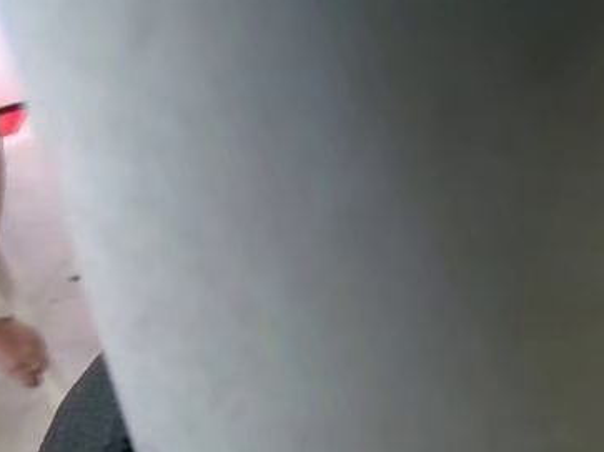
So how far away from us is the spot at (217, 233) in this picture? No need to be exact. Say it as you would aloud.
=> five centimetres
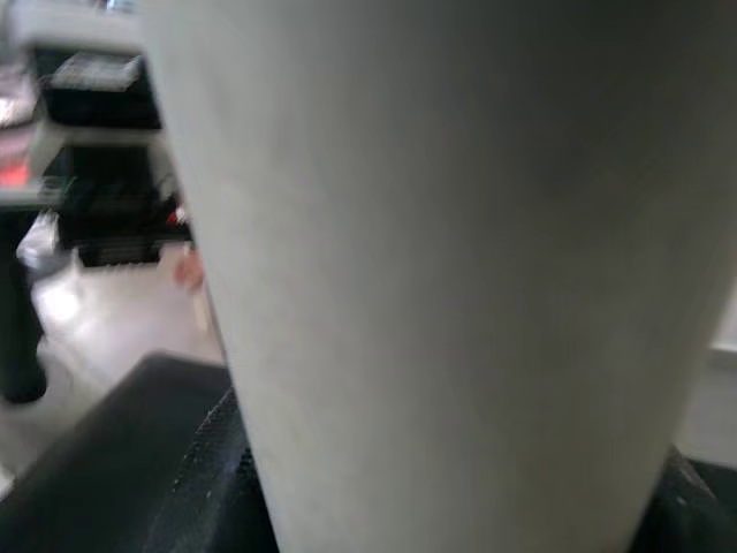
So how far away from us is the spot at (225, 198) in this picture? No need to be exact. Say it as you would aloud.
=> five centimetres
